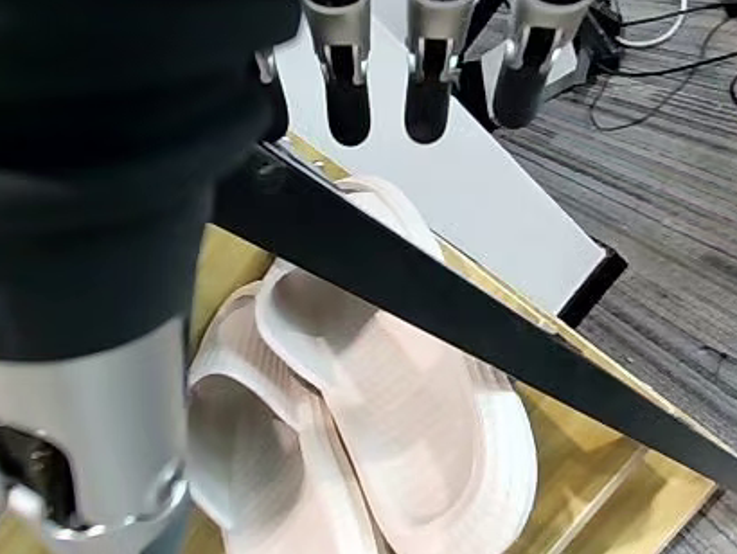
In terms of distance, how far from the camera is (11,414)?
65mm

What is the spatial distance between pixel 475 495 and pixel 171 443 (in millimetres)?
198

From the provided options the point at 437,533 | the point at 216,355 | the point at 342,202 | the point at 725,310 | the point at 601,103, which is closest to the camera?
the point at 342,202

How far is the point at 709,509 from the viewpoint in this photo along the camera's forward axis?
24.52 inches

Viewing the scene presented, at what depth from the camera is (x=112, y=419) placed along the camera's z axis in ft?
0.220

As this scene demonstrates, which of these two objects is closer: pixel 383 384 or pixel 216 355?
pixel 383 384

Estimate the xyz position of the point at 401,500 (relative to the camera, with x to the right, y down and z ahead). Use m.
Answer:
(0.015, 0.104, 0.272)

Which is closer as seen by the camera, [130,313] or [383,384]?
[130,313]

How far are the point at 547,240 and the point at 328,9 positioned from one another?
626 mm

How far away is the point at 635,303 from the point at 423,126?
0.667 m

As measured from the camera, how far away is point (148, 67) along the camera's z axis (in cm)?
5.2

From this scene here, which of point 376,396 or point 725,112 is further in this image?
point 725,112

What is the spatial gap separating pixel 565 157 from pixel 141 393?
93.9 cm

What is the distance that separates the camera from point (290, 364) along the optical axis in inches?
12.35

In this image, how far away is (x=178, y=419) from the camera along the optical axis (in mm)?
77

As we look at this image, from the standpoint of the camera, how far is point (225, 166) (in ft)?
0.216

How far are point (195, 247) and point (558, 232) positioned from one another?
702 mm

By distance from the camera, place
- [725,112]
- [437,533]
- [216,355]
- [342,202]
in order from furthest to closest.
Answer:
[725,112]
[216,355]
[437,533]
[342,202]

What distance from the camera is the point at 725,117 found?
2.591ft

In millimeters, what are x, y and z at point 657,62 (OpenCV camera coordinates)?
(431, -324, 883)

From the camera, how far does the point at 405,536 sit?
10.41 inches

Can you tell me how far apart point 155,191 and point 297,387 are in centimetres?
27.9

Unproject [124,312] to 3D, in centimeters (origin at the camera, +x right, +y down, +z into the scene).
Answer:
(-2.7, 0.4, 6.2)
